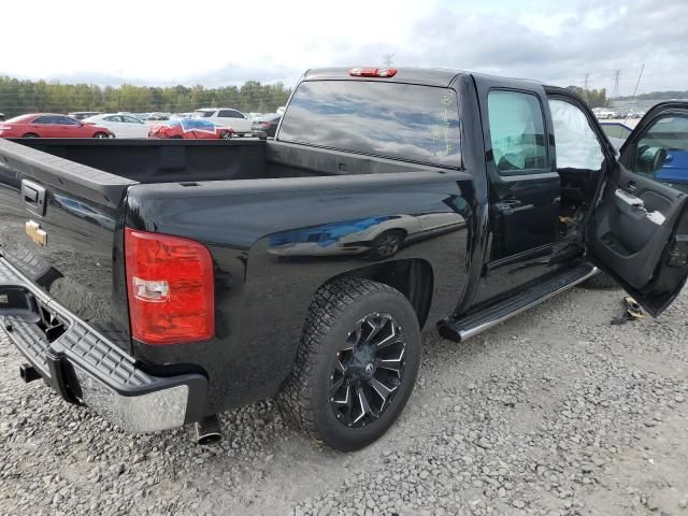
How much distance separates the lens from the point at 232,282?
1.89 m

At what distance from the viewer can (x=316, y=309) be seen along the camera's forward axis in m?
2.32

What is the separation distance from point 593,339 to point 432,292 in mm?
1854

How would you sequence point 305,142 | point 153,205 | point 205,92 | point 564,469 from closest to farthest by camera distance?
point 153,205, point 564,469, point 305,142, point 205,92

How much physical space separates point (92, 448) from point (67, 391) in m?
0.65

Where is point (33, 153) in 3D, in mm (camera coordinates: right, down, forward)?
(-1428, -482, 2385)

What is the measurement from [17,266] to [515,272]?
297 centimetres

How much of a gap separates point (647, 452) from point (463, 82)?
2.25m

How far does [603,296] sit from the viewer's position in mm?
4922

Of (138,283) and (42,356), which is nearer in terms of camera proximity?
(138,283)

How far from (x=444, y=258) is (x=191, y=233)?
148 cm

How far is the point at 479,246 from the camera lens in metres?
3.03

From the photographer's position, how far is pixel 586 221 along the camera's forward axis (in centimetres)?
431

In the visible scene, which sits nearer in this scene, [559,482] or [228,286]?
[228,286]

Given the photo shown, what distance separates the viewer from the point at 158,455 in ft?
8.23

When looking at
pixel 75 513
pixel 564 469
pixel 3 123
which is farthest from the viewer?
pixel 3 123

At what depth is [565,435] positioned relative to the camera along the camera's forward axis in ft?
9.15

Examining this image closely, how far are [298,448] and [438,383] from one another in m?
1.06

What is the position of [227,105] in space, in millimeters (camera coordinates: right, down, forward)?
(-10849, -14148, 48188)

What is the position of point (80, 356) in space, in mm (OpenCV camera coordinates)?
(-1011, 377, 1984)

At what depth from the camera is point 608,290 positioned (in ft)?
16.5

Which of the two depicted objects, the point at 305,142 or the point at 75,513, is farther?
the point at 305,142

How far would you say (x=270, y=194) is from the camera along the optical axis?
6.60 feet
